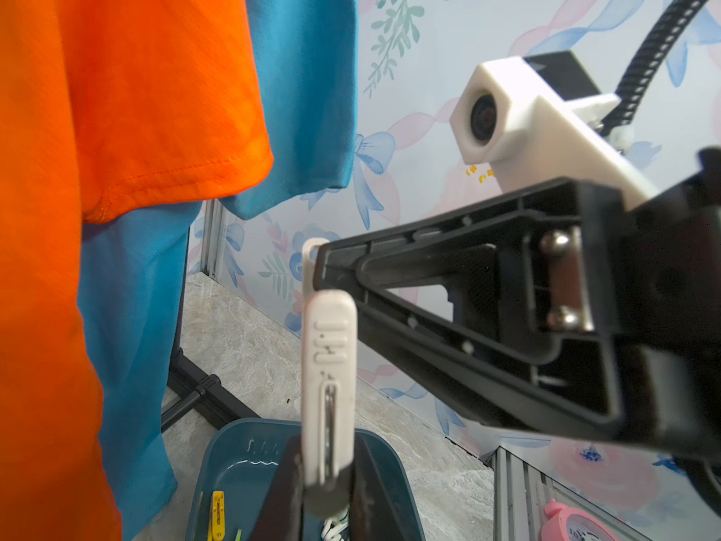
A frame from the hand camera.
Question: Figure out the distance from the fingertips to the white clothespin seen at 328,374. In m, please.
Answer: 0.03 m

